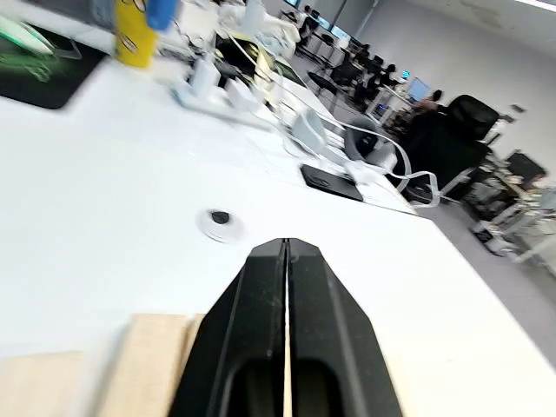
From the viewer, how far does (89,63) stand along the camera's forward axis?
40.3 cm

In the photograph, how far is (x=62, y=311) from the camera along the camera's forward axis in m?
0.175

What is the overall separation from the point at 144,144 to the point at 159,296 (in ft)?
0.708

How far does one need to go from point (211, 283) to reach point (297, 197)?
229 mm

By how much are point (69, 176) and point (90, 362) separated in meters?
0.178

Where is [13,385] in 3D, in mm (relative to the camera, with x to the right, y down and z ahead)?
(-138, 80, 130)

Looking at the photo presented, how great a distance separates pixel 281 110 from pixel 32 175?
57.4 centimetres

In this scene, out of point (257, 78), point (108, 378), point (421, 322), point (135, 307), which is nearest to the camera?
point (108, 378)

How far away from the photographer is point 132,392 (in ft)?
0.534

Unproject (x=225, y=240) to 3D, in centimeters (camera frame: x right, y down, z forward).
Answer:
(-6.4, 1.3, 28.9)

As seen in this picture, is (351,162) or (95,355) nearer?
(95,355)

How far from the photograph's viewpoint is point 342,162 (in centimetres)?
62.1

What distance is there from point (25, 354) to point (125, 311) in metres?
0.057

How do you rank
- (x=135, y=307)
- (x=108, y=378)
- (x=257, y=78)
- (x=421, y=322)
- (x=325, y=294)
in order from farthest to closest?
(x=257, y=78) > (x=421, y=322) > (x=135, y=307) > (x=108, y=378) > (x=325, y=294)

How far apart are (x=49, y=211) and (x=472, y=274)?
700 mm

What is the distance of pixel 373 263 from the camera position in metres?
0.403

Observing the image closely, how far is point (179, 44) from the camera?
644 mm

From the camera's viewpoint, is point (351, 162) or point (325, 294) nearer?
point (325, 294)

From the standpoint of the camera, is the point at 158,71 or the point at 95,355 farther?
the point at 158,71

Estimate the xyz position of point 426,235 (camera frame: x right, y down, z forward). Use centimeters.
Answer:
(32.3, 1.7, 59.4)

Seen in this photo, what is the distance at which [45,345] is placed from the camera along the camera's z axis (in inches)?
6.21

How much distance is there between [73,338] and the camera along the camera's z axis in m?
0.167

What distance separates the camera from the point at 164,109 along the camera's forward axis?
1.374 ft
